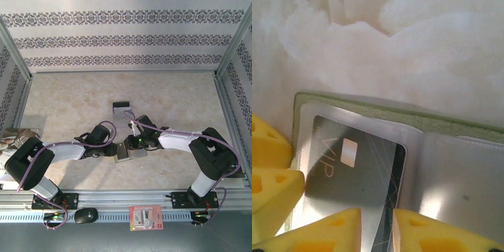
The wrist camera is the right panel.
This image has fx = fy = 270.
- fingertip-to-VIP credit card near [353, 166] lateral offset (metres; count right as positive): -0.011
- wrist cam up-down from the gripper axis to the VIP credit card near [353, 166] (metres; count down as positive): -0.001
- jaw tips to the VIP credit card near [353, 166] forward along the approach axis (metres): 0.032
